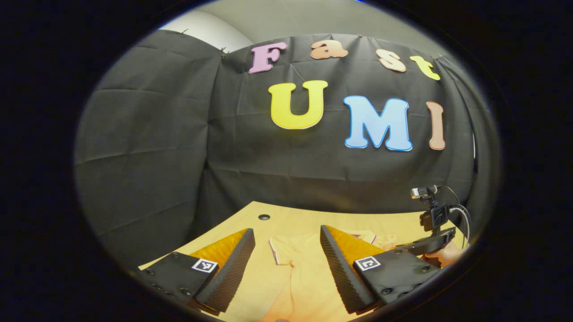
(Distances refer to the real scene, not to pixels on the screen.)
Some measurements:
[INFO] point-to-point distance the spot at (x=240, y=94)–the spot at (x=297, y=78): 0.425 m
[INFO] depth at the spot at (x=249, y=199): 0.910 m
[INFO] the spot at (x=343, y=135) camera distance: 0.750 m
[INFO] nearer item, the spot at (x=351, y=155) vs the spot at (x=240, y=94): the spot at (x=351, y=155)
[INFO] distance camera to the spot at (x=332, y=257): 0.089 m
